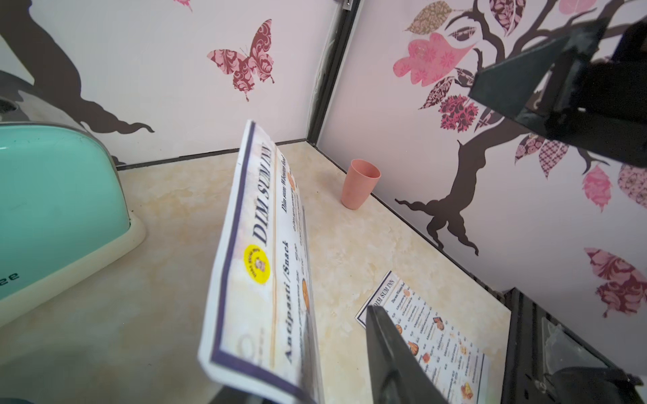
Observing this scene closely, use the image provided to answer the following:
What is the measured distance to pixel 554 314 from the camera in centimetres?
52.6

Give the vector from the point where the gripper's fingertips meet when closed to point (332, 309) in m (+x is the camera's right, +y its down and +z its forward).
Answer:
(0.011, 0.128, 0.277)

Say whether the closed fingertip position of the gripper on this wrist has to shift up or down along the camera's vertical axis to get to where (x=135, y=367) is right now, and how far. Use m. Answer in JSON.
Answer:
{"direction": "down", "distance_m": 0.128}

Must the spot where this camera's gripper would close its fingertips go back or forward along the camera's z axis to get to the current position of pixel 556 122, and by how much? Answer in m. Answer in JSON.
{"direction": "forward", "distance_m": 0.060}

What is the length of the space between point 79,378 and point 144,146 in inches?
15.87

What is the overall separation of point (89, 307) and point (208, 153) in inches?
15.54

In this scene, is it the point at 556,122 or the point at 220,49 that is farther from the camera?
the point at 220,49

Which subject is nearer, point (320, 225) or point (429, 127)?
point (320, 225)

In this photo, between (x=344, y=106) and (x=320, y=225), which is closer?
(x=320, y=225)

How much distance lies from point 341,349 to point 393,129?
53.9 cm

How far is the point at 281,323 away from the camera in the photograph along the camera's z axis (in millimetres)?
68

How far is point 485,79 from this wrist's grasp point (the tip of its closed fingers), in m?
0.155

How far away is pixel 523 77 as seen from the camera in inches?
5.40

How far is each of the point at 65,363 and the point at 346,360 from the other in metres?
0.316

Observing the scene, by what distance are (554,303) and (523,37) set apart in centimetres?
55.0

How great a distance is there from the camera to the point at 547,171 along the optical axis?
18.57 inches

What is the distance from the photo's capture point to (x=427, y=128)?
1.969ft

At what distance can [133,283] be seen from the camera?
304 mm

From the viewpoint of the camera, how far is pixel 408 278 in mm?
477

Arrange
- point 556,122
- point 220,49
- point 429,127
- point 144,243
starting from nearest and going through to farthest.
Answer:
point 556,122 → point 144,243 → point 220,49 → point 429,127

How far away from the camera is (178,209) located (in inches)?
16.32

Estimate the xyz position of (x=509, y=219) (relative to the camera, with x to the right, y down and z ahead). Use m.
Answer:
(0.435, 0.057, 0.534)

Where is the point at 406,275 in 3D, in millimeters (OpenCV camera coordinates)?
(173, 164, 483)

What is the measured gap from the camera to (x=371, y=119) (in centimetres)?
69.7

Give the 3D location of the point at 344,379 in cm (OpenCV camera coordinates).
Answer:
(2.5, 23.5, 30.4)

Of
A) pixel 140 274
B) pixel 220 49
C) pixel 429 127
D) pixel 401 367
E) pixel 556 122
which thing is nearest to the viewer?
pixel 401 367

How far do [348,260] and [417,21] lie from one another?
0.563 m
